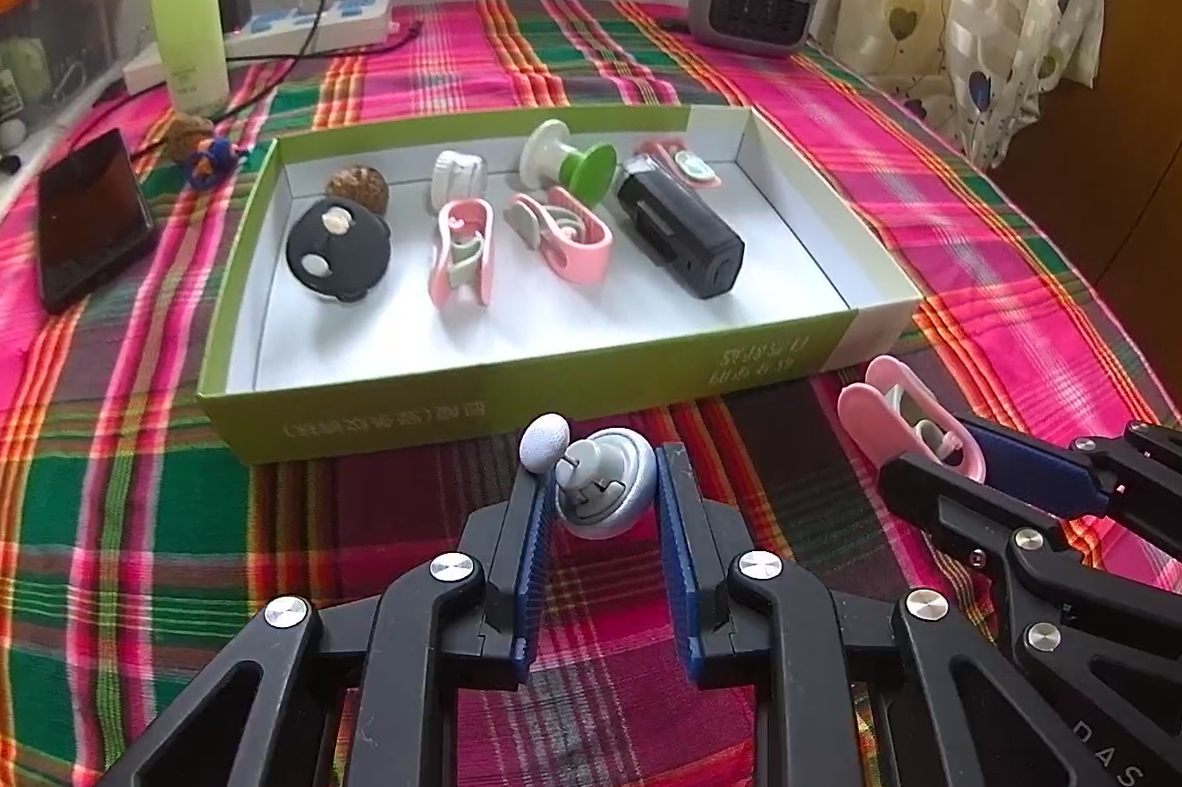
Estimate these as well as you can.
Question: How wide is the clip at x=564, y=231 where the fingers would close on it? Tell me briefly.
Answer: Around 27 mm, I'd say.

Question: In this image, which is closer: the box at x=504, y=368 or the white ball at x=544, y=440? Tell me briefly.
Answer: The white ball, it seems.

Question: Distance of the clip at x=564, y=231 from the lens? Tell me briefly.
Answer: That's 209 mm.

